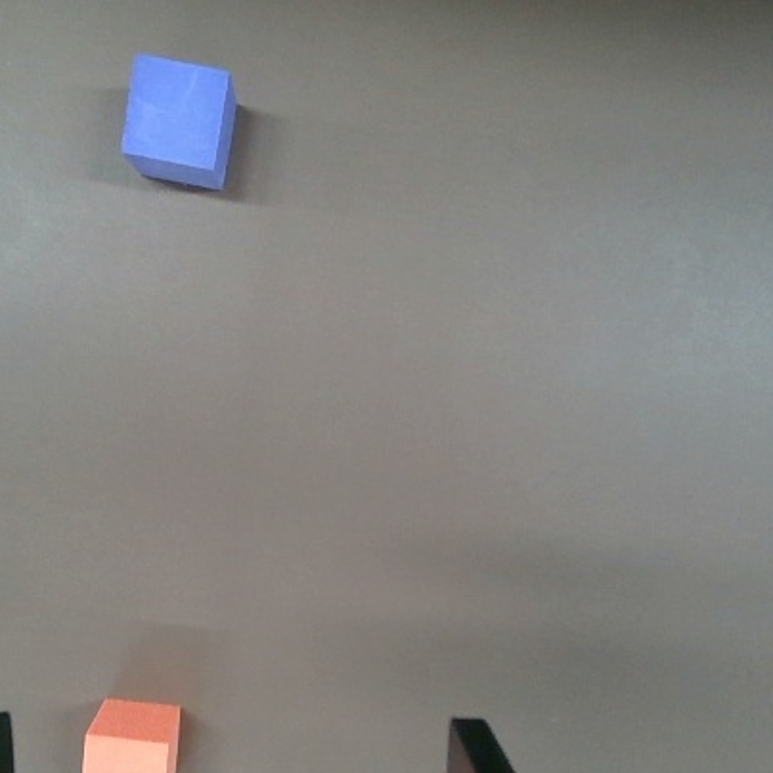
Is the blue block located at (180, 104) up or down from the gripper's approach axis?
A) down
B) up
B
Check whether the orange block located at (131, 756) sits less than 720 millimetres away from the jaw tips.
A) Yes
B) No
A
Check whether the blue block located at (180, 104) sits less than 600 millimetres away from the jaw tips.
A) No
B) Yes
B
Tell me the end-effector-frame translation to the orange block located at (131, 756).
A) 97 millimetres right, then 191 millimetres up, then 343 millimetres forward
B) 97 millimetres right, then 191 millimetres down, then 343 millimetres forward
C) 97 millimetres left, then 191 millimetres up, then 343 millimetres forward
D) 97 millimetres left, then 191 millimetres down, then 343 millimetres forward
D
